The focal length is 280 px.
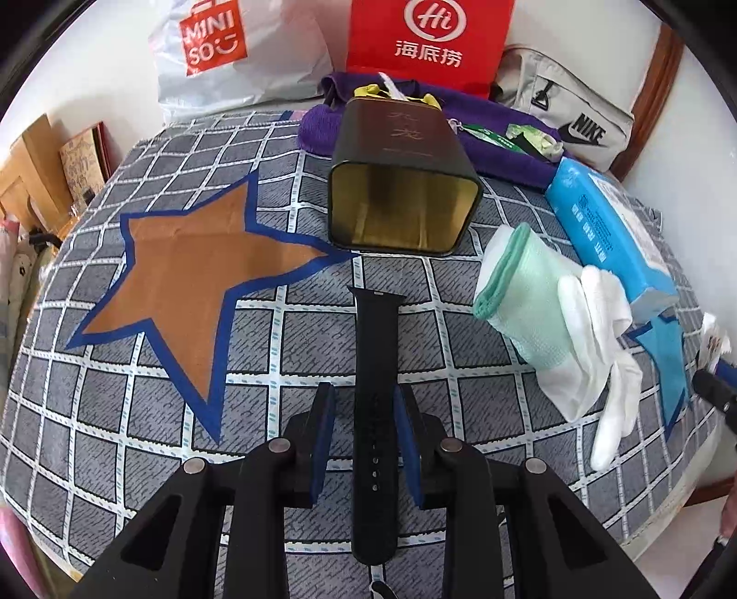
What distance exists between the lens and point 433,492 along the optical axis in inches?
2.51

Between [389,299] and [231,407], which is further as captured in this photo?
[389,299]

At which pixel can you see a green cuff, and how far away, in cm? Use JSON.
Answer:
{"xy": [566, 332], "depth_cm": 11.6}

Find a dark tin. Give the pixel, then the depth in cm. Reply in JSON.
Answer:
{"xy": [406, 184], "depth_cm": 12.7}

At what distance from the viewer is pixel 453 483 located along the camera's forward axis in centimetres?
6.4

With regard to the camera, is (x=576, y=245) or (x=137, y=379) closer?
(x=137, y=379)

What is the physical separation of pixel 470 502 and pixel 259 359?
0.352 ft

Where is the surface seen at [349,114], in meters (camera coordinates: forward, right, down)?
(0.151, -0.009, -0.136)

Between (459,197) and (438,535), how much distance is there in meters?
0.163

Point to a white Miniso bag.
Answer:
(221, 50)

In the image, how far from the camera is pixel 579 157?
350 millimetres

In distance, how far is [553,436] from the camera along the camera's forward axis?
123 millimetres

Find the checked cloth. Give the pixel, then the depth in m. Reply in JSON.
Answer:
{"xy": [137, 392], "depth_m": 0.109}

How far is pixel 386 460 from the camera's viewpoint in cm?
11.0

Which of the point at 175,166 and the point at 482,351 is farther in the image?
the point at 175,166

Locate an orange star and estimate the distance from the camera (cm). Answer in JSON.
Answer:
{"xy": [184, 272], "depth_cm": 14.5}

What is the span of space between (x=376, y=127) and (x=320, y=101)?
0.825ft

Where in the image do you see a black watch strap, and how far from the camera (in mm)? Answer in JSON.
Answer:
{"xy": [376, 414], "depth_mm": 119}

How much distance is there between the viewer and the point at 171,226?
6.37 inches

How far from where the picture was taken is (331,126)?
0.196 metres

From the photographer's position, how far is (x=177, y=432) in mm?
104

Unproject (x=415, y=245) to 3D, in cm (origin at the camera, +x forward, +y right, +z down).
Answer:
(16.7, 3.1, -4.6)

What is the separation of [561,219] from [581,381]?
188 millimetres
